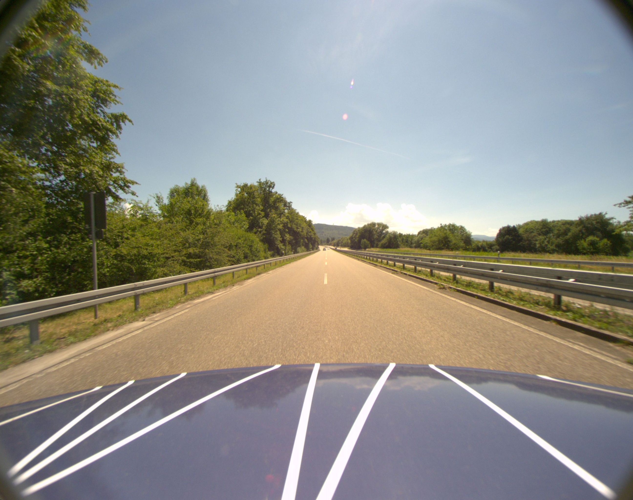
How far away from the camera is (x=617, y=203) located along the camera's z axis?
16.7 metres

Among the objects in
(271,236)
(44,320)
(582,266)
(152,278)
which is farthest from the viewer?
(271,236)

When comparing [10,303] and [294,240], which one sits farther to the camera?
[294,240]

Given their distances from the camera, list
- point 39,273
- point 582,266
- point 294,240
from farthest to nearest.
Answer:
point 294,240, point 582,266, point 39,273

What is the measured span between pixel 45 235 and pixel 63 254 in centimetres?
78

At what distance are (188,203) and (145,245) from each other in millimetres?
9643

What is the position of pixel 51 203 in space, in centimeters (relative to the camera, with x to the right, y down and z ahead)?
(-951, -173, 794)

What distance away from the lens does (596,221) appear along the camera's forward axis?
58210mm

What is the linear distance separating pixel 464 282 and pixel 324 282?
19.6 ft

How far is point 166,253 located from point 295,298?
23.4 feet

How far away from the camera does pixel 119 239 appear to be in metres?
8.21

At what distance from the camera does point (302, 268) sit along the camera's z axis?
61.4 ft

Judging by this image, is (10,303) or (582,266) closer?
(10,303)

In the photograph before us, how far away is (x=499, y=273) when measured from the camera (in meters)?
6.46

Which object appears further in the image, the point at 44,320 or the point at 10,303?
the point at 10,303

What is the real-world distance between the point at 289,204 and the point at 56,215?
123 feet

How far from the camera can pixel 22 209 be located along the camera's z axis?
4.95 meters

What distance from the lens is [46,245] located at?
5.98 metres

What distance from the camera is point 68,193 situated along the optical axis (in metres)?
7.85

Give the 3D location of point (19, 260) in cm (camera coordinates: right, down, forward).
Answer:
(-685, 19, 510)

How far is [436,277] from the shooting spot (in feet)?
35.5

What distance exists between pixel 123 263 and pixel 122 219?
1571 millimetres

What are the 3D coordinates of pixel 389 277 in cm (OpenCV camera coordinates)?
(381, 132, 1174)
